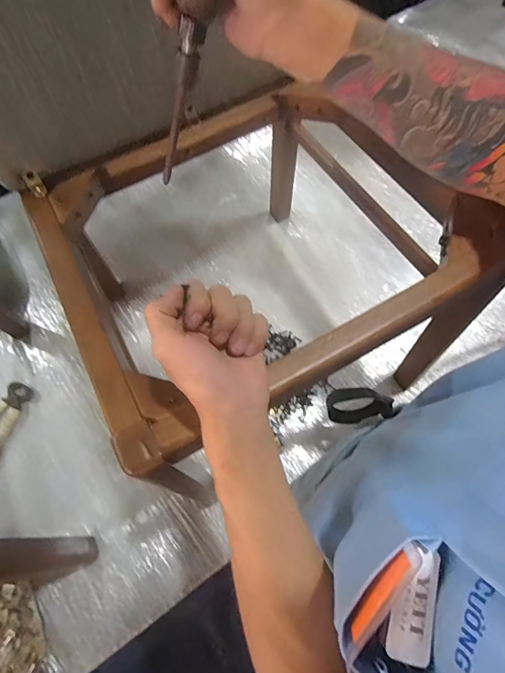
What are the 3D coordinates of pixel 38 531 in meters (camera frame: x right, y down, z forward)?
(-0.374, 0.341, 0.673)

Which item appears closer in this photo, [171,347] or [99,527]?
[171,347]

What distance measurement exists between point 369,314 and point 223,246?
589 mm

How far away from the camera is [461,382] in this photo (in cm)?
36.5

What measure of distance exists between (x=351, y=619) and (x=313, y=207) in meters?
0.853

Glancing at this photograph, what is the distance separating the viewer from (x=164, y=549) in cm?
65.2

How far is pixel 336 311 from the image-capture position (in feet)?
2.653

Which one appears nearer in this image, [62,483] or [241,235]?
[62,483]

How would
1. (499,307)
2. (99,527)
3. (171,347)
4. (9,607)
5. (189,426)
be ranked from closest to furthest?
(171,347), (189,426), (9,607), (99,527), (499,307)

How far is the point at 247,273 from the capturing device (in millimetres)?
862

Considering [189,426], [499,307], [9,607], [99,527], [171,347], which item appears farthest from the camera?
[499,307]

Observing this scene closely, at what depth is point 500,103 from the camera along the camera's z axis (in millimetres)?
285

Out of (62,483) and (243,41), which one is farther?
(62,483)

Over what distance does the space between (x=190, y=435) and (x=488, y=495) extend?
0.207 m

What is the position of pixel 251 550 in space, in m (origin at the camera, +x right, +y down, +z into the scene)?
(-0.001, 0.151, 0.272)

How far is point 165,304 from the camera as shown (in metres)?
0.277

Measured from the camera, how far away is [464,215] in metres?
0.387

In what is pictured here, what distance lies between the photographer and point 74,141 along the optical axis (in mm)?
424

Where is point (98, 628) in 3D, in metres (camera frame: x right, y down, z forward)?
(-0.246, 0.467, 0.617)

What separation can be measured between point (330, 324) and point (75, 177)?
1.729 ft

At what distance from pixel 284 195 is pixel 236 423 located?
63.2 centimetres

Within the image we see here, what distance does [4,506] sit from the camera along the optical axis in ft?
2.273

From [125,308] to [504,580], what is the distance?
80.3 cm
